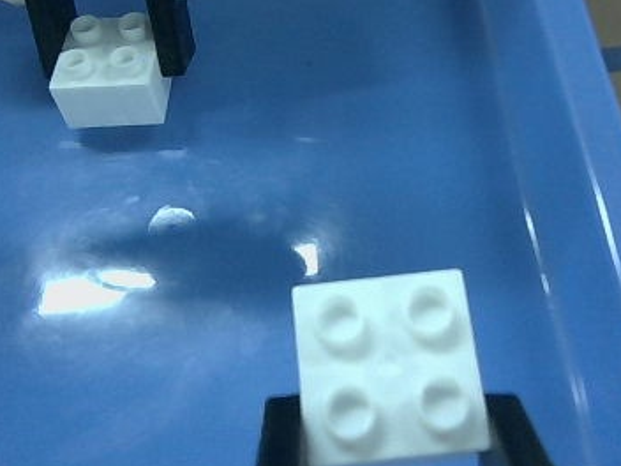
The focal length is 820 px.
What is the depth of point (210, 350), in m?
0.232
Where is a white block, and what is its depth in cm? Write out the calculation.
Location: (385, 345)
Opposite edges: (379, 277), (399, 458)
Size in pixels = sqrt((399 - 379)^2 + (458 - 277)^2) = 182 px
Physical size ≈ 3.0 cm
Depth = focal length * physical size / size in pixels = 820 * 3.0 / 182 = 13.5 cm
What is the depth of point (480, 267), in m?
0.238
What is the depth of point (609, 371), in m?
0.205
